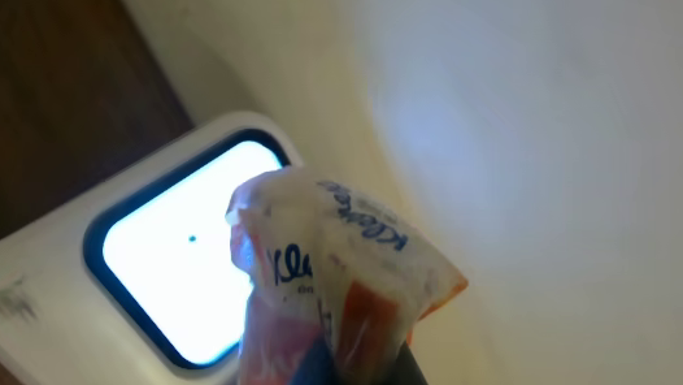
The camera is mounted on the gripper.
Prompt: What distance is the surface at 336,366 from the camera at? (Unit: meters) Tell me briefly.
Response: Depth: 0.076 m.

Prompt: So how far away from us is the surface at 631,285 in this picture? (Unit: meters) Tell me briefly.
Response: Looks like 0.181 m.

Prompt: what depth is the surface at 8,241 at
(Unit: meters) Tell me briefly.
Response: 0.131 m, roughly.

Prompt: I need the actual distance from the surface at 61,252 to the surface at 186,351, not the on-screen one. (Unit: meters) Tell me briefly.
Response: roughly 0.055 m

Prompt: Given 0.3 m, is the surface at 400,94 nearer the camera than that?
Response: Yes

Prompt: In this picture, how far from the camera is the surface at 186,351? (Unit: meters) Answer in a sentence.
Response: It's 0.156 m away.

